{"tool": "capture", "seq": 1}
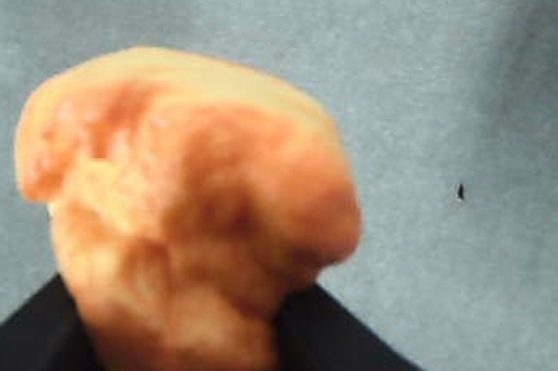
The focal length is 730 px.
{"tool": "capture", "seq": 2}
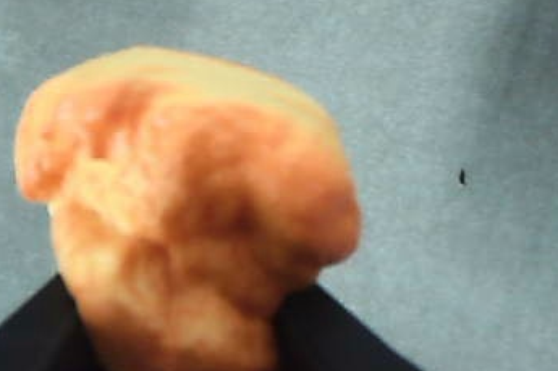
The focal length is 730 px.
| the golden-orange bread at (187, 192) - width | 4 centimeters |
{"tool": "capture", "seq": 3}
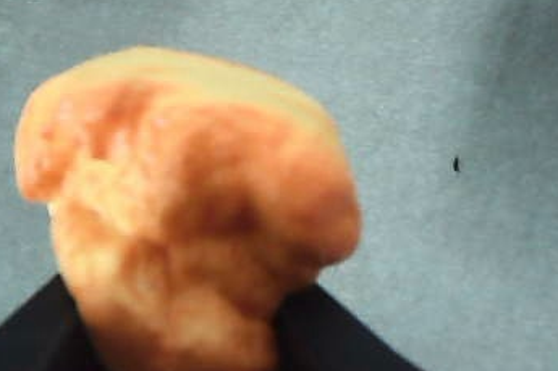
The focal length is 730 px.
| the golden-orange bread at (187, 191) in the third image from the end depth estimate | 9 centimeters |
